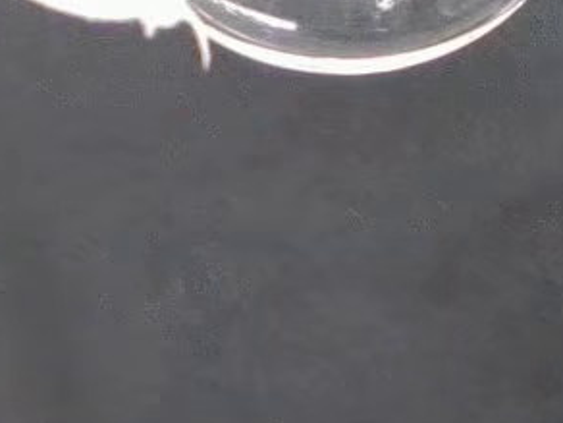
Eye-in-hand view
Depth to the surface at (405, 76), please. Give it in centimetres.
23.7
How far off is the surface at (243, 304) from whoever took this picture? Give it in centimetres.
20.4
Camera-to-surface at (24, 60) range? Give it in centimetres.
23.8
What's the camera's distance to the surface at (62, 103)? Give it in centimetres.
23.2
So how far away from us is the surface at (471, 217) in this picture? Give it in centimetres.
21.5
Where along the depth axis is the surface at (91, 223), counting from the camera? Give it in centimetres.
21.4
